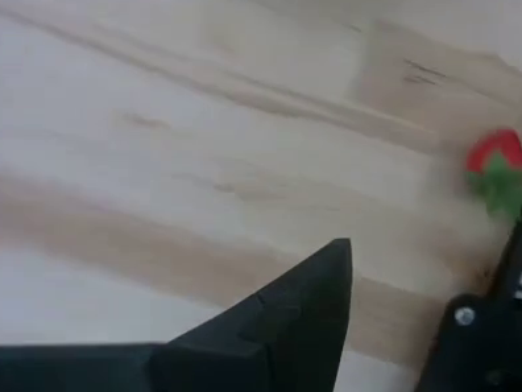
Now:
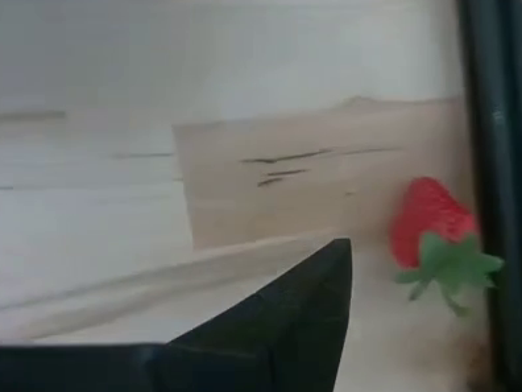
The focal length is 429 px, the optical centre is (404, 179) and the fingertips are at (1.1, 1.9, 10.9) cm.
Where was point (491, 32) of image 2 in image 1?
out of view
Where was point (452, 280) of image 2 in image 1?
[495, 202]
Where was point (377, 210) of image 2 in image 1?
[469, 134]
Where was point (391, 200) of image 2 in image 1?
[481, 133]
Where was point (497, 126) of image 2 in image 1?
out of view
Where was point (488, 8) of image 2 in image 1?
out of view
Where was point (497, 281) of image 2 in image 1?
out of view
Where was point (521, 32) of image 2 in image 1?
out of view
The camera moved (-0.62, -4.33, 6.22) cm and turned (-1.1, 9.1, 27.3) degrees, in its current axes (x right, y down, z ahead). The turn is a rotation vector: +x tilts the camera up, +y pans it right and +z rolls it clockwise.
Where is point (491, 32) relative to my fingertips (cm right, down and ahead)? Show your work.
In image 1: out of view, so can't triangulate
Depth ≈ 15.7 cm
Right of the camera = (x - centre x) * depth / focal length = (491 - 404) * 15.7 / 429 = 3.2 cm
Down from the camera = (y - centre y) * depth / focal length = (32 - 179) * 15.7 / 429 = -5.4 cm
From the fingertips = (right, down, depth) - fingertips = (3.2, -5.4, 15.7) - (1.1, 1.9, 10.9) = (2.1, -7.3, 4.8) cm
If I closed now, would that point be between the fingertips? no
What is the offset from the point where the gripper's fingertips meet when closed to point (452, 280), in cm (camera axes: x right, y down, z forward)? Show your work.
In image 1: (495, 202)
Lens distortion: small
With the camera's turn undone = (495, 202) rotated by (1.1, -9.1, -27.3) degrees = (427, 166)
Shift in y = 166 - 280 = -114 px
Pixels from centre = 166 - 179 = -13 px
Depth = (focal length * move down - pixels from centre * move ahead) / shift = (429 * (-4.33) - (-13) * 6.22) / (-114) = (-1857.57 - (-80.86)) / (-114) = -1776.71 / (-114) = 15.6 cm
Right of the camera = (x - centre x) * depth / focal length = (452 - 404) * 15.6 / 429 = 1.7 cm
Down from the camera = (y - centre y) * depth / focal length = (280 - 179) * 15.6 / 429 = 3.7 cm
From the fingertips = (right, down, depth) - fingertips = (1.7, 3.7, 15.6) - (1.1, 1.9, 10.9) = (0.6, 1.8, 4.7) cm
If I closed now, would that point be between the fingertips? no
